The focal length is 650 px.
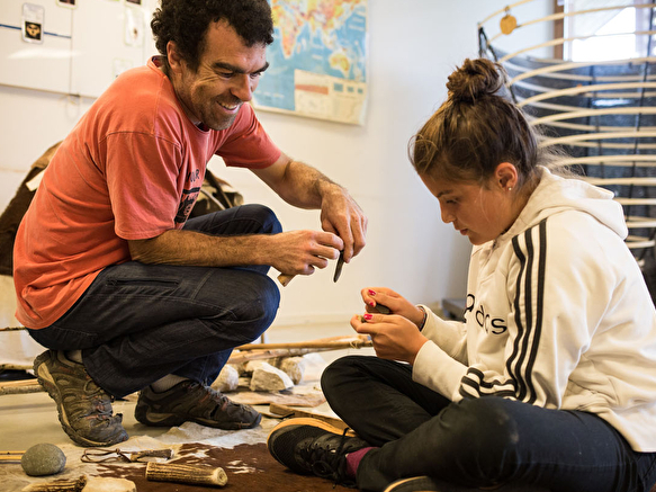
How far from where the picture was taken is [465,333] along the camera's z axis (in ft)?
4.99

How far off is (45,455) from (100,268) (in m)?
0.50

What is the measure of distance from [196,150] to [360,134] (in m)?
2.52

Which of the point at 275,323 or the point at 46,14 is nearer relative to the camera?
the point at 46,14

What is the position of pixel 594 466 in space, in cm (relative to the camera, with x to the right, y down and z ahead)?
(45, 37, 106)

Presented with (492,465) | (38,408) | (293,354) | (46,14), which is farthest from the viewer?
(46,14)

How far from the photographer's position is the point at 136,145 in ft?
5.15

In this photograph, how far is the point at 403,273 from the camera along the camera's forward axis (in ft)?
14.3

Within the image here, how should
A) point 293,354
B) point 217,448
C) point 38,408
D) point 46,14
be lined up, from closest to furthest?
1. point 217,448
2. point 38,408
3. point 293,354
4. point 46,14

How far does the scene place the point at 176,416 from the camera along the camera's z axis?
1.81 m

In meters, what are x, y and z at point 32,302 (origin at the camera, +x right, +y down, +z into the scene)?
(-0.74, 0.14, 1.66)

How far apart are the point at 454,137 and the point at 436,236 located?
10.9ft

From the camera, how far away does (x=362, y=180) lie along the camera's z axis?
419 cm

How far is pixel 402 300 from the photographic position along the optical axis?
1.49 metres

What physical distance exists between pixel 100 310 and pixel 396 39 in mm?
3203

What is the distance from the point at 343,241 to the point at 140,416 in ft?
2.51

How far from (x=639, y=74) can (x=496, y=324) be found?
3559mm

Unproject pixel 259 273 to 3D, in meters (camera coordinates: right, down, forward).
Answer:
(-0.19, 0.08, 1.83)

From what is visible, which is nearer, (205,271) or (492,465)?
(492,465)

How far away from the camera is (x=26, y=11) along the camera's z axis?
304 cm

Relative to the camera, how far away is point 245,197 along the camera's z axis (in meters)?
3.71

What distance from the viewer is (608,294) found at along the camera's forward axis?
1.06m
